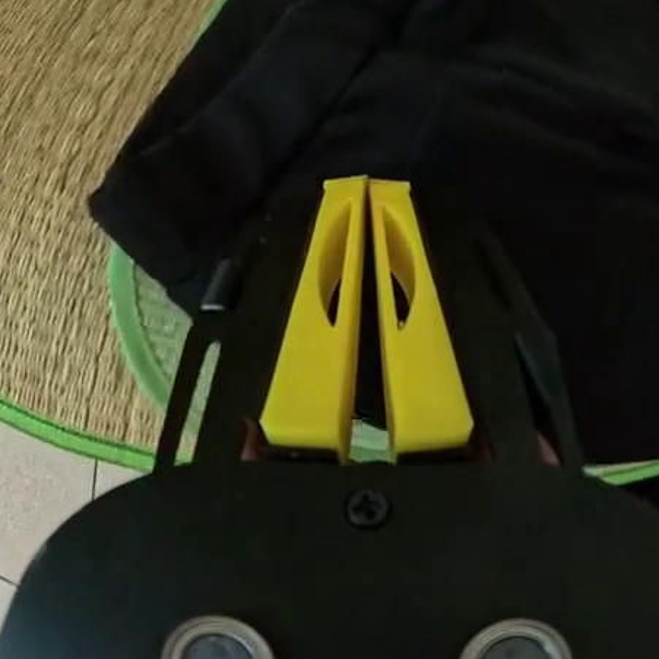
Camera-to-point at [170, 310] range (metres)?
Approx. 0.275 m
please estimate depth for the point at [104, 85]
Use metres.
Approx. 0.248 m
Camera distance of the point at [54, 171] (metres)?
Approx. 0.249 m
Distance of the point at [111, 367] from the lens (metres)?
Approx. 0.273 m
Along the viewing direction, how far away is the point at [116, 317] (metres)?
Approx. 0.268 m
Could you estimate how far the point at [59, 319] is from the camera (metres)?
Approx. 0.262 m
